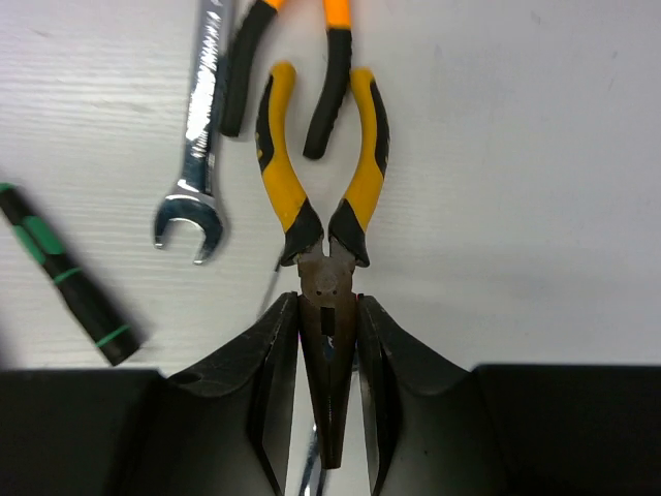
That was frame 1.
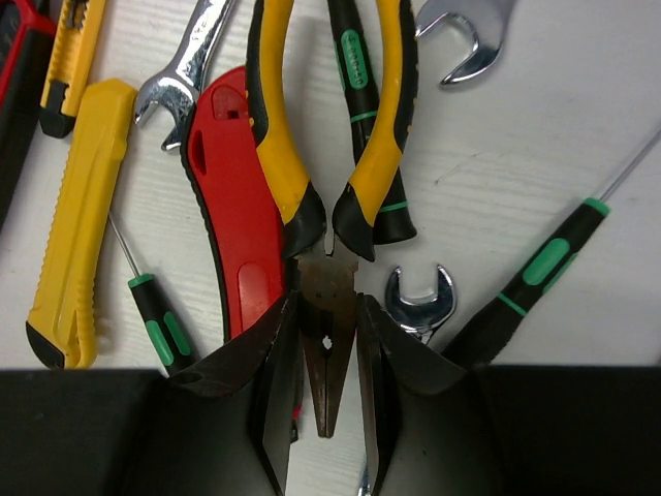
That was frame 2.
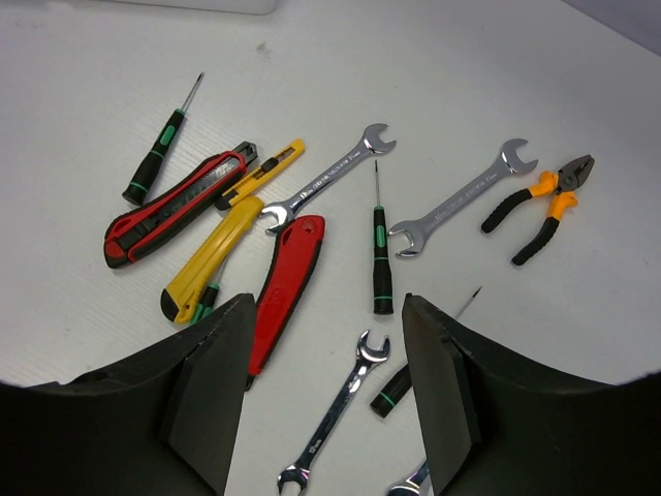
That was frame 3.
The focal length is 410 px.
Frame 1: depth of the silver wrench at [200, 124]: 20 centimetres.
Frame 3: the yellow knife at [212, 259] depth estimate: 34 centimetres.
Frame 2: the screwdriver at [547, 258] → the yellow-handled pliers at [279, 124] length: 11 centimetres.
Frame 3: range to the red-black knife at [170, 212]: 34 centimetres.
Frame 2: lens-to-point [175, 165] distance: 17 centimetres.
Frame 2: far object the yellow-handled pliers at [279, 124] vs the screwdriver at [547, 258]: The screwdriver.
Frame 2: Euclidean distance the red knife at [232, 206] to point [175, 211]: 4 centimetres.
